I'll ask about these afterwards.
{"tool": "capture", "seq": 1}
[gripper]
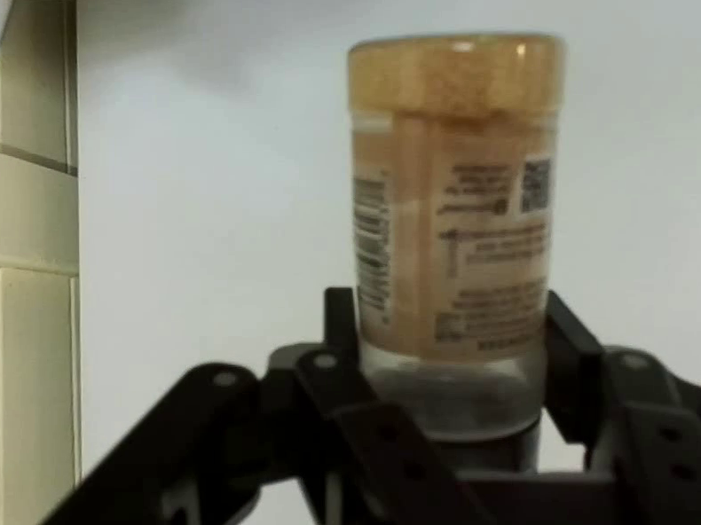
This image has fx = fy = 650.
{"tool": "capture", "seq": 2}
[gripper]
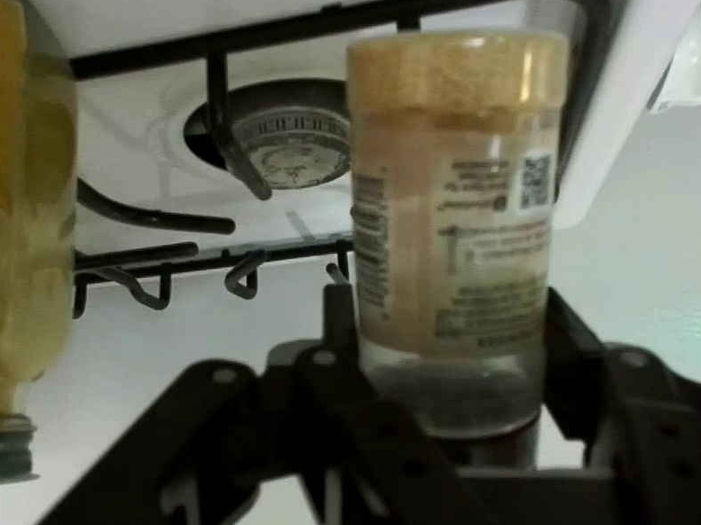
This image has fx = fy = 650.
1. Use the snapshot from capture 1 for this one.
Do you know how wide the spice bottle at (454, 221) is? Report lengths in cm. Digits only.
3.9
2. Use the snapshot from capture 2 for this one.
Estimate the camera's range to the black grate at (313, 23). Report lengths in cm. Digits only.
17.8
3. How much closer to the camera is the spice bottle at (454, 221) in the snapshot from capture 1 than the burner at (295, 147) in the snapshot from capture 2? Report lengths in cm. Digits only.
15.6
